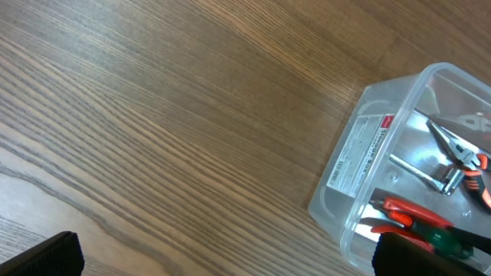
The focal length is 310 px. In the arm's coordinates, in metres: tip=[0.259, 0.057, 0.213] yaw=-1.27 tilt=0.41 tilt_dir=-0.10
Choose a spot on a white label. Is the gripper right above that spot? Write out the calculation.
White label: at (371, 125)
Going straight down, the gripper lands at: (192, 152)
Gap right in the picture: about 0.162 m
Gap up in the picture: about 0.030 m
Picture right, in the arm's axes = (cos(yaw), sin(yaw)) = (cos(-1.27), sin(-1.27)) = (0.296, -0.955)
Picture up, in the arm's axes = (-sin(yaw), cos(yaw)) = (0.955, 0.296)
Move = gap right * picture right + gap up * picture up = 0.162 * (0.296, -0.955) + 0.030 * (0.955, 0.296) = (0.077, -0.146) m
Goal = tip + move = (0.259, 0.057) + (0.077, -0.146) = (0.336, -0.089) m
Distance to move = sqrt(0.077^2 + (-0.146)^2) = 0.165 m
Lined up (within 0.02 m)? 0.165 >= 0.02, so no
